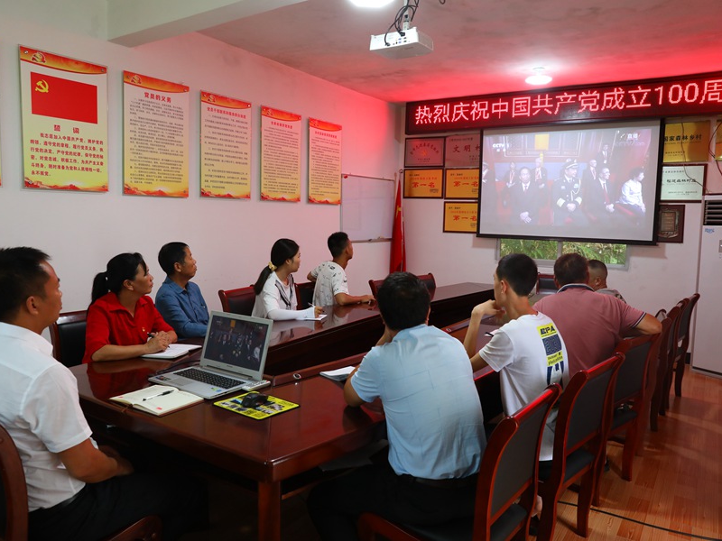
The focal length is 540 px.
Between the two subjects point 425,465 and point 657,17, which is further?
point 657,17

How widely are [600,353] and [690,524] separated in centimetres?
81

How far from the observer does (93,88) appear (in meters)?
3.43

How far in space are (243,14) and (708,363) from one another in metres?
4.54

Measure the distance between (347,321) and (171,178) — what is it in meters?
1.81

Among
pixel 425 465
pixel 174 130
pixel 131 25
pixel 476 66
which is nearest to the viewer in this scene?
pixel 425 465

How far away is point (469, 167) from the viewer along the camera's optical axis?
6.06 meters

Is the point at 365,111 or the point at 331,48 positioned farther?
the point at 365,111

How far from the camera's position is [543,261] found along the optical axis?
5794 mm

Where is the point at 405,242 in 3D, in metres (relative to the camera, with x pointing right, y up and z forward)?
(0.54, 0.34, 6.57)

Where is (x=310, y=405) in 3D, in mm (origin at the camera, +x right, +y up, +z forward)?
(-165, -445, 1797)

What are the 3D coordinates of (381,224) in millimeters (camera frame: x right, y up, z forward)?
(235, 535, 6263)

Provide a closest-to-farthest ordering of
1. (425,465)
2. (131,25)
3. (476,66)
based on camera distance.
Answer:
(425,465)
(131,25)
(476,66)

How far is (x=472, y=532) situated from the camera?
1505 mm

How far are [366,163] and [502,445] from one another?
486 centimetres

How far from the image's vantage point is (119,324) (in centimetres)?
245

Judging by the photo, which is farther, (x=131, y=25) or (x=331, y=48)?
(x=331, y=48)

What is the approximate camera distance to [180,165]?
4002 mm

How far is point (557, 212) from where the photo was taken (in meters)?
5.56

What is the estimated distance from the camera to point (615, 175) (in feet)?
17.1

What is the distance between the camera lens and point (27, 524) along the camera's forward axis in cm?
130

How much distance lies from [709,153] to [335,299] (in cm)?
366

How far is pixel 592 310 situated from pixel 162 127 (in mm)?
3069
